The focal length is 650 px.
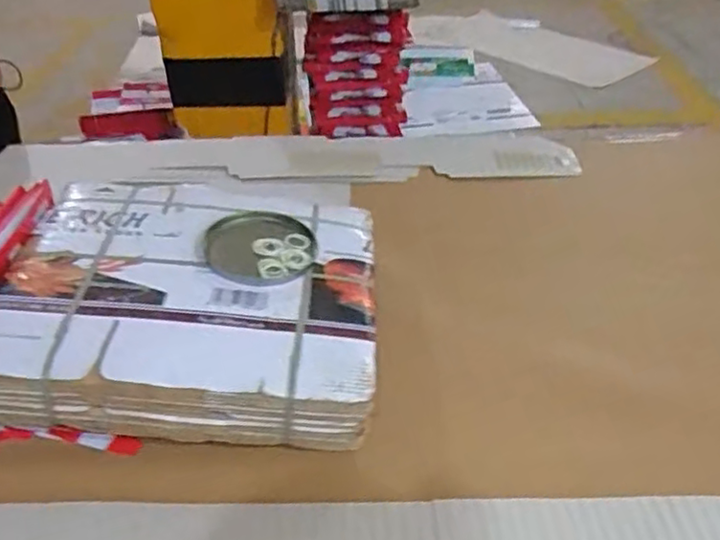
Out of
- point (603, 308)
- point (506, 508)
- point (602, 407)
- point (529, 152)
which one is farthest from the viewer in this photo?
point (529, 152)

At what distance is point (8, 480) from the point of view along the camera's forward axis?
79.4cm

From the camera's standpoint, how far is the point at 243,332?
834 millimetres

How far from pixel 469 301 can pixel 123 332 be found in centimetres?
55.3

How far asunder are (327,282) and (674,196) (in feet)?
2.20

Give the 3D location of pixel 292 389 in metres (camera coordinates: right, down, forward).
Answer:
(-0.082, 0.144, 0.775)

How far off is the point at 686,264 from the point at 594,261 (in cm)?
13.8

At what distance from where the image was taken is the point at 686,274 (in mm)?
1048

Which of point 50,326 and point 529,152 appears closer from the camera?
point 50,326

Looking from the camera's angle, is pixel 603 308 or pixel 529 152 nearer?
pixel 603 308

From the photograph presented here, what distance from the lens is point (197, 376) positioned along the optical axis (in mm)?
769

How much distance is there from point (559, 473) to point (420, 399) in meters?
0.21

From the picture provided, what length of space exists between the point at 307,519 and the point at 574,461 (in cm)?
37.5

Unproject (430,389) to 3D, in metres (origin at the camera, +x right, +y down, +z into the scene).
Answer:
(0.102, 0.176, 0.957)

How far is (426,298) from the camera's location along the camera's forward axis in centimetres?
109.3

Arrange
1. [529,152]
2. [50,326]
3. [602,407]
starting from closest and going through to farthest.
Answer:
1. [50,326]
2. [602,407]
3. [529,152]

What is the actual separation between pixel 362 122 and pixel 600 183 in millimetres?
1502

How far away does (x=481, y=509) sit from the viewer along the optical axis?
736 millimetres

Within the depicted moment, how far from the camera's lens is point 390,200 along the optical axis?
1.32 meters

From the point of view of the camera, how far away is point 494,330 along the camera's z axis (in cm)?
102.7

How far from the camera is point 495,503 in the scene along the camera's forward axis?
0.74 m

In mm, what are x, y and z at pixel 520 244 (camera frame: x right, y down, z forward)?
(279, -43, 1158)

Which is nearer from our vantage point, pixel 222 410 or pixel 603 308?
pixel 222 410
